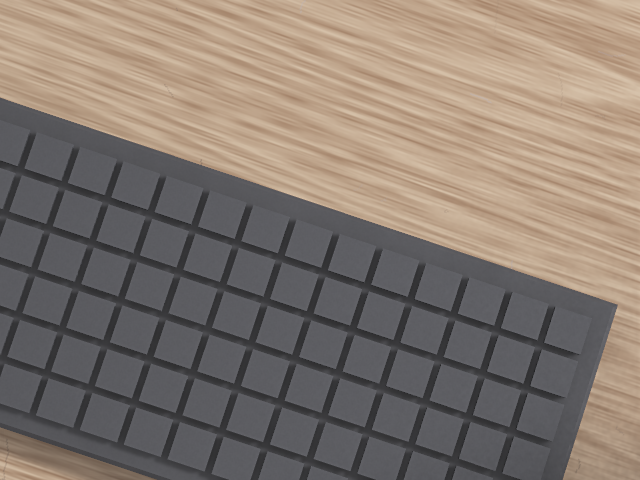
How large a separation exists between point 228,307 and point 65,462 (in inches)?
3.74

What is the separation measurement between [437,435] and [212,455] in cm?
9.3

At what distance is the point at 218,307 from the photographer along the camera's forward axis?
0.823m

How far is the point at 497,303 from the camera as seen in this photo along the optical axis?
0.825 metres

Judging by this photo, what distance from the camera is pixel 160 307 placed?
2.685 ft

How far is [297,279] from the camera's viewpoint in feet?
2.697

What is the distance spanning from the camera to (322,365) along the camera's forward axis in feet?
2.697

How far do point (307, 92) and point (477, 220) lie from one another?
91mm

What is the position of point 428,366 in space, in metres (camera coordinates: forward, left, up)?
(0.821, -0.045, -0.053)

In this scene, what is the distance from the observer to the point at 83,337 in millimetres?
819

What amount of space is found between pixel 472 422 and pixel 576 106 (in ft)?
0.475

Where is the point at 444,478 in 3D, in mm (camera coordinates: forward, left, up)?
(817, -51, -99)

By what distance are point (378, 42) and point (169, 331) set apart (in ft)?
0.505

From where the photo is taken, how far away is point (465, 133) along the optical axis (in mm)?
848

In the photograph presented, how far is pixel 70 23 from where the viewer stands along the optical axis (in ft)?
2.772

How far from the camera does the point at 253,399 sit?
81.7cm

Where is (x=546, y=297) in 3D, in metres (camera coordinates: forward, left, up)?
(0.829, -0.095, -0.024)

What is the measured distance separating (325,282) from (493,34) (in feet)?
0.433
